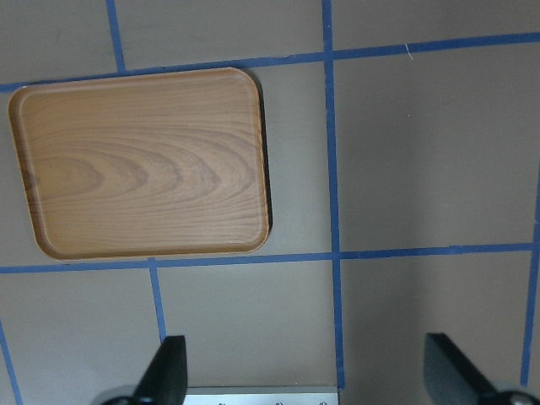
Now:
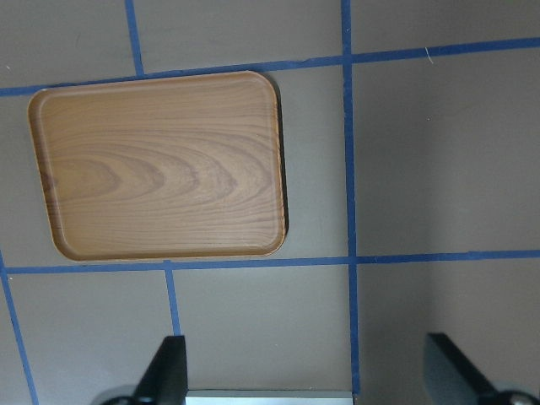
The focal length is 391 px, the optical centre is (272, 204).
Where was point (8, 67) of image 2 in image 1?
out of view
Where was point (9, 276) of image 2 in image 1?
out of view
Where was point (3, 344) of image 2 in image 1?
out of view
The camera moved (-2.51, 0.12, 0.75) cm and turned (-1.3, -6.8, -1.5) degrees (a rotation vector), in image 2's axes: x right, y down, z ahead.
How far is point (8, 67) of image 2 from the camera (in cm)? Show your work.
Same point in image 1: out of view, so can't triangulate
Estimated depth: about 47.3 cm
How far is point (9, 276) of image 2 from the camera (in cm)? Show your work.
Same point in image 1: out of view, so can't triangulate
Estimated depth: about 54.4 cm
